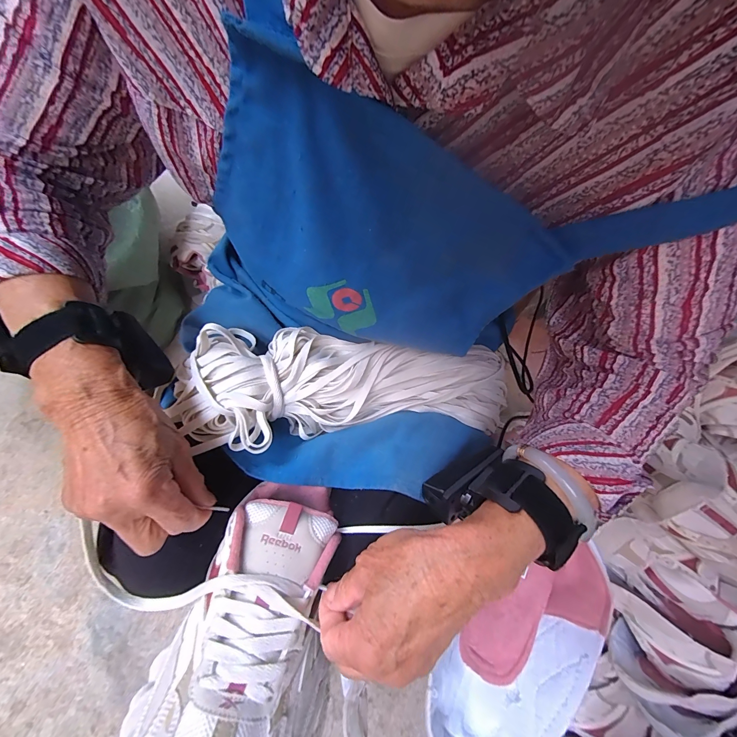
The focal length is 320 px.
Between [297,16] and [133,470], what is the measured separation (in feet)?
0.83

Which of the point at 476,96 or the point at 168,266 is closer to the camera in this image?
the point at 476,96

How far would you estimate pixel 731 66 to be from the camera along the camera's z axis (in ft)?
0.45

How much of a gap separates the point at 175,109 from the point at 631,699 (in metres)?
0.83

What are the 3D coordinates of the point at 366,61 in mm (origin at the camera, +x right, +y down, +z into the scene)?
(-1, -140, 147)

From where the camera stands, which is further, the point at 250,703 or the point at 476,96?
the point at 250,703

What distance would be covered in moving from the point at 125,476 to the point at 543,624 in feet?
1.19

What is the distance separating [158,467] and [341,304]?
182 millimetres

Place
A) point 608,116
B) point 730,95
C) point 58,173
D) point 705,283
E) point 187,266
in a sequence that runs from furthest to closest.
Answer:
point 187,266, point 58,173, point 705,283, point 608,116, point 730,95

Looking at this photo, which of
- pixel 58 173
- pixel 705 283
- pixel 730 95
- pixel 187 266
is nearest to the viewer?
pixel 730 95

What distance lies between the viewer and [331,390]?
30.6 cm

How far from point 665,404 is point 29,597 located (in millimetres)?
967

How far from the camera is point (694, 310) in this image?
195mm

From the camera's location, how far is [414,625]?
0.17 meters

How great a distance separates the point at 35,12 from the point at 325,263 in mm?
199

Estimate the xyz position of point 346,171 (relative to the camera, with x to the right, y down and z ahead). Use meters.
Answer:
(-0.014, -0.122, 0.199)

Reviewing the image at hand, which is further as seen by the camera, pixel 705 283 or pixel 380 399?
pixel 380 399

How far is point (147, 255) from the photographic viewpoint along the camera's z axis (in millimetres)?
661

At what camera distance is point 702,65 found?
0.455 feet

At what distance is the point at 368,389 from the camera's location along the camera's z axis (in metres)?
0.32

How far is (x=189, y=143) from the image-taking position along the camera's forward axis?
217 mm

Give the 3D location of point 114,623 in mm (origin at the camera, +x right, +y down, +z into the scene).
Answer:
(-453, 455, 576)

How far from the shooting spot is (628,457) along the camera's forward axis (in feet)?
0.65
